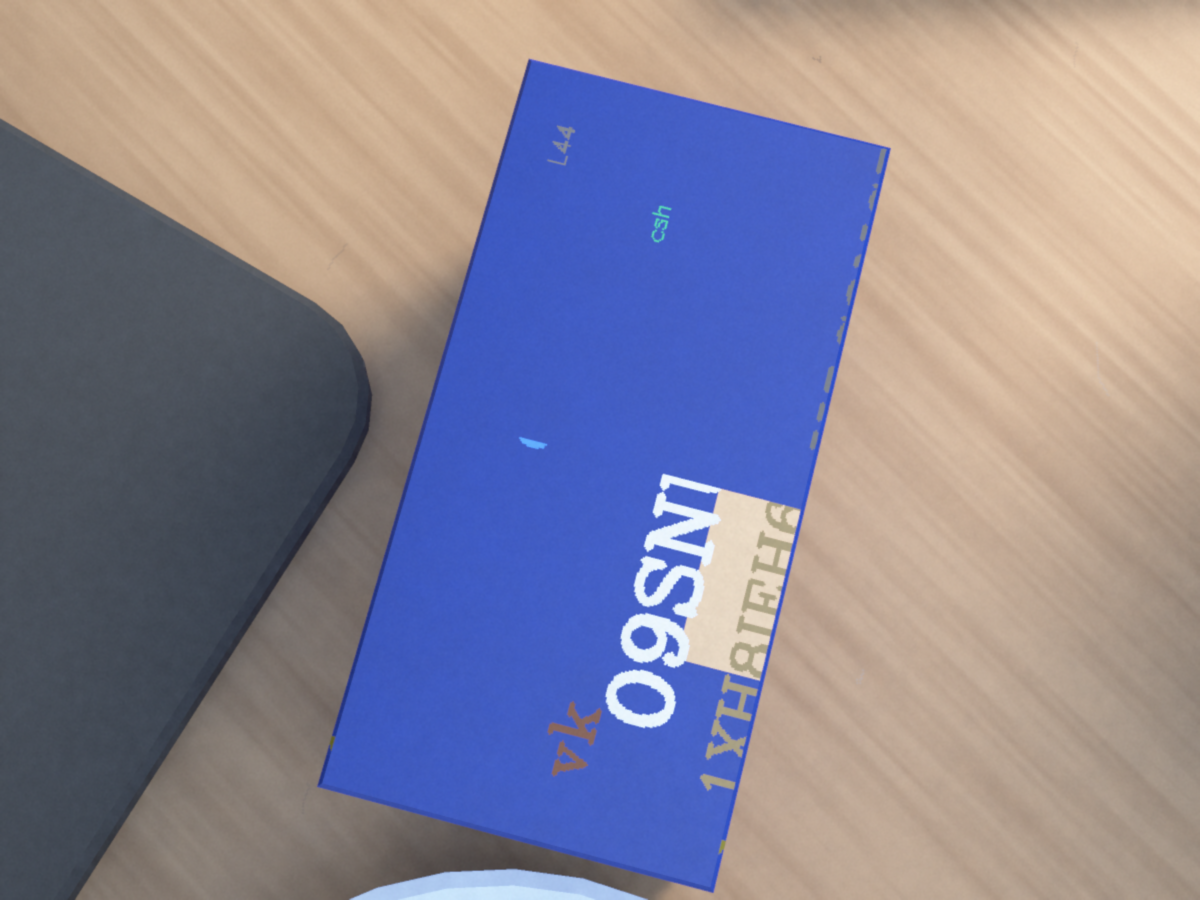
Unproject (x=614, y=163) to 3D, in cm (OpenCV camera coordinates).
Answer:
(0.3, -5.1, 29.6)

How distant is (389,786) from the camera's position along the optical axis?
27.3 centimetres

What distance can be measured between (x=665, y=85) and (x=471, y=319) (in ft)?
0.40

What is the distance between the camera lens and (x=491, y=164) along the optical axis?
1.253 ft

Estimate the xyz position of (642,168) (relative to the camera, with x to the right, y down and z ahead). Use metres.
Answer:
(0.008, -0.050, 0.295)

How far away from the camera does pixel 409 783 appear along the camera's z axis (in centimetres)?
27.3

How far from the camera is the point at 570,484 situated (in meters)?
0.28

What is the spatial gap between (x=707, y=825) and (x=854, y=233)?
106mm

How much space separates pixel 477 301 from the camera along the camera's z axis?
290 millimetres

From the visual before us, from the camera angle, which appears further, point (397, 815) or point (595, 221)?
point (397, 815)

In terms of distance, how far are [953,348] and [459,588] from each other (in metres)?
0.15

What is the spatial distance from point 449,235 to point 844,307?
120mm

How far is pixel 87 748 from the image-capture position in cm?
34.4

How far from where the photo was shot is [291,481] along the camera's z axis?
0.36m

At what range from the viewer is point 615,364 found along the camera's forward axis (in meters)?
0.29

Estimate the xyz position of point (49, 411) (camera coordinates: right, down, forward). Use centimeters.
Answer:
(-11.9, -0.8, 35.9)

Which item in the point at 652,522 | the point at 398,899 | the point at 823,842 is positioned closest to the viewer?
the point at 652,522

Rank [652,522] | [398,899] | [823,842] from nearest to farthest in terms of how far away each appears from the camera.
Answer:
[652,522]
[398,899]
[823,842]

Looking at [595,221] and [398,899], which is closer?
[595,221]

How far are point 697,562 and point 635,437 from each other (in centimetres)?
2.4

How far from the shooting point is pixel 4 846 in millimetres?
340

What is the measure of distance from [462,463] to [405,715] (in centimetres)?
4.4

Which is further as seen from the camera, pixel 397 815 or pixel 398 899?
pixel 397 815
